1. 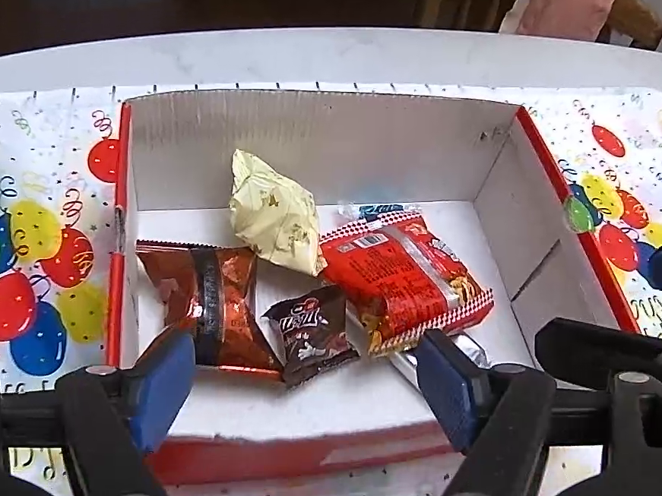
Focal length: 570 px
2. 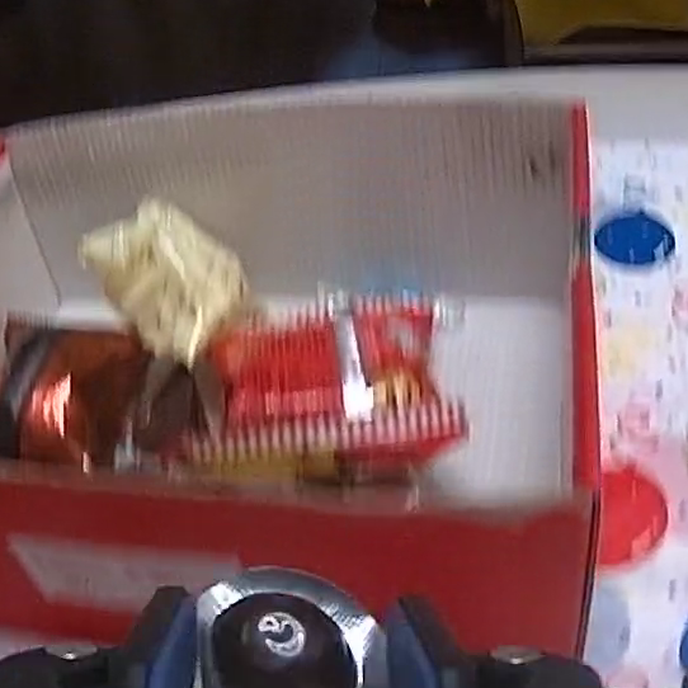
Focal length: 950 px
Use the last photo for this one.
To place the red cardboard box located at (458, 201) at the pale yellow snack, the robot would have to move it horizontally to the left in the image.
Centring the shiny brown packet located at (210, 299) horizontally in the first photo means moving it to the right.
